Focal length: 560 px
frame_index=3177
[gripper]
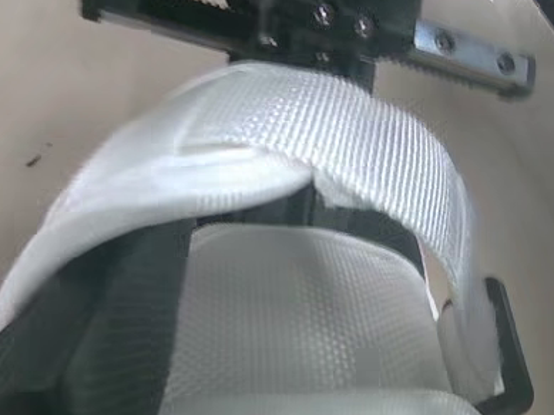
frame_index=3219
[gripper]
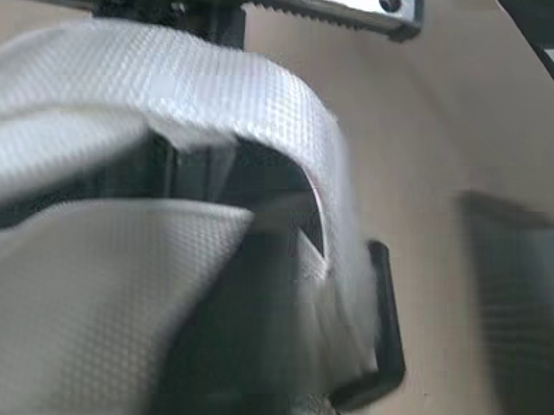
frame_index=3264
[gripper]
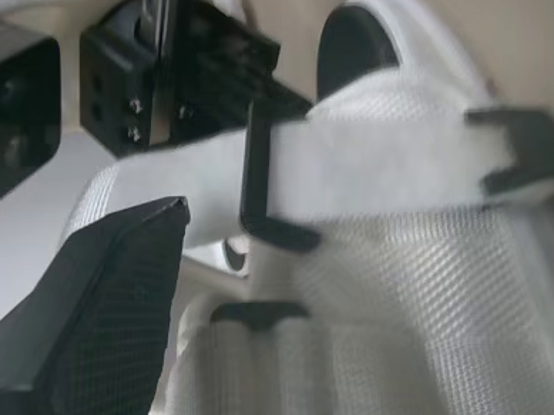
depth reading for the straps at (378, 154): 11cm
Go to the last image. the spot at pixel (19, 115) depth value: 15cm
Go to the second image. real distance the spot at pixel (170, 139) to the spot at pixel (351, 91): 16cm
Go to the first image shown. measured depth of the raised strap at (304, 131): 9cm
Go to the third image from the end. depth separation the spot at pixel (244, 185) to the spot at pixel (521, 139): 16cm
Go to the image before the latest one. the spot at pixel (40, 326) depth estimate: 9cm
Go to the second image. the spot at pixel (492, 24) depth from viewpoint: 26cm
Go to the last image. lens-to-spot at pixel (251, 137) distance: 12cm
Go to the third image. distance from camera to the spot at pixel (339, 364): 10cm
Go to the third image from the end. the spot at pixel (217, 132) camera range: 8cm
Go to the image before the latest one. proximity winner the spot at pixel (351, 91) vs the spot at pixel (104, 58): the spot at pixel (104, 58)
